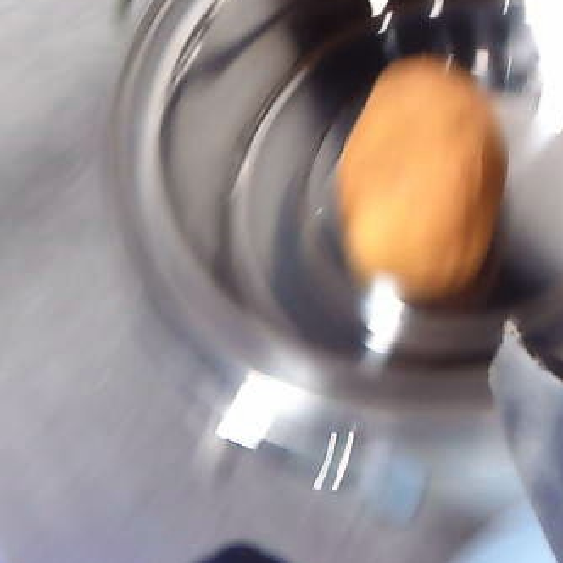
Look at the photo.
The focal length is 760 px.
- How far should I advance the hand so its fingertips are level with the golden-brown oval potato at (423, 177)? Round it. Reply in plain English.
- Along where the gripper points, the separation between its tips and the golden-brown oval potato at (423, 177) is 6 inches.
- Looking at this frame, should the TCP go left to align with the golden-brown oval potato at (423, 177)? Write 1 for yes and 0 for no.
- 0
